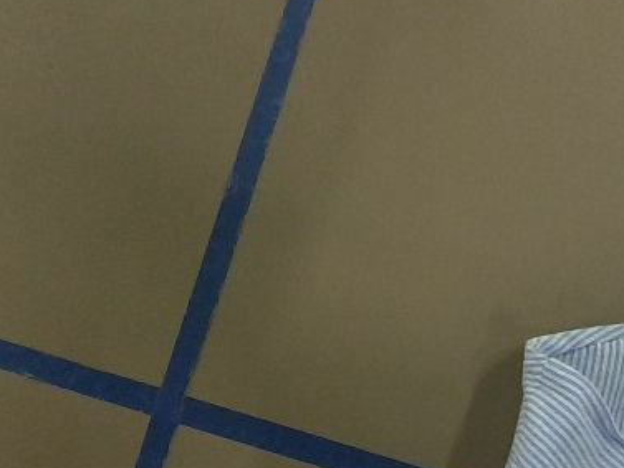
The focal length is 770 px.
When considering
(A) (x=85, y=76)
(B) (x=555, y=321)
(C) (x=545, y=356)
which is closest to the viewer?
(C) (x=545, y=356)

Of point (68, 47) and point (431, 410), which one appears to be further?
point (68, 47)

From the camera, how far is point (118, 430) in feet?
0.861

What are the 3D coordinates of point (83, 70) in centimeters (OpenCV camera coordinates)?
(-8.2, -5.9, 28.8)

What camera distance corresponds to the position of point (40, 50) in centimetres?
29.0

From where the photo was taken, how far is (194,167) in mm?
280

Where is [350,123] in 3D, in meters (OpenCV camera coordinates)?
(0.014, -0.040, 0.283)

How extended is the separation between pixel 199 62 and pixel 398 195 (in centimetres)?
8.7

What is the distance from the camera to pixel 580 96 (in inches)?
11.14

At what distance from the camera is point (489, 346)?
0.266 metres

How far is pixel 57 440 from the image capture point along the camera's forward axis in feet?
0.861

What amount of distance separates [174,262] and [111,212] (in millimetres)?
29

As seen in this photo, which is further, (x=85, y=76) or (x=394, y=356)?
(x=85, y=76)

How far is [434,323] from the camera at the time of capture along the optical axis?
268mm

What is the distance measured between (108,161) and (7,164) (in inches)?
1.41

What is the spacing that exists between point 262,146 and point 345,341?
0.076 m

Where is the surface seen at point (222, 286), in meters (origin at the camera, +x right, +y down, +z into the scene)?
(-0.031, 0.019, 0.272)

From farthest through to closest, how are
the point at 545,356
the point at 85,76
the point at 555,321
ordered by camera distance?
the point at 85,76, the point at 555,321, the point at 545,356

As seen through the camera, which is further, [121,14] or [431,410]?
[121,14]

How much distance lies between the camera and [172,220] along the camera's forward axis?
0.277m

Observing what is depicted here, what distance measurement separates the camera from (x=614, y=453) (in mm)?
242

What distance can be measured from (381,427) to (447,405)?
0.080ft

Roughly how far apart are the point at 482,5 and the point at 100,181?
0.154 meters
